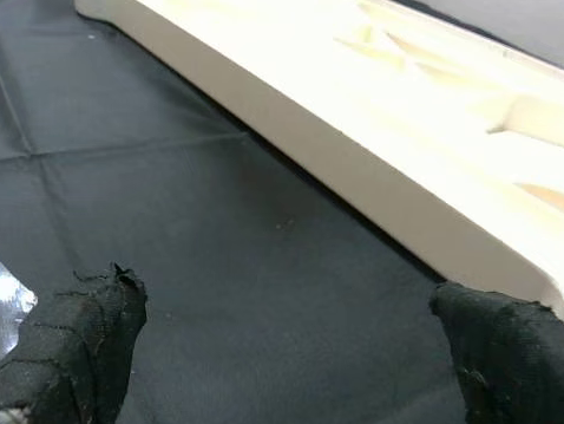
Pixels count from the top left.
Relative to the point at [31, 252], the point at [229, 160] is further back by ten centimetres.
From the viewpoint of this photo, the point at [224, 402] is fifteen centimetres away.
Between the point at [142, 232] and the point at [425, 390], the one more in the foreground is the point at [425, 390].
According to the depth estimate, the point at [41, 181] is twenty-two centimetres from the camera.
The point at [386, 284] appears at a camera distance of twenty-two centimetres.
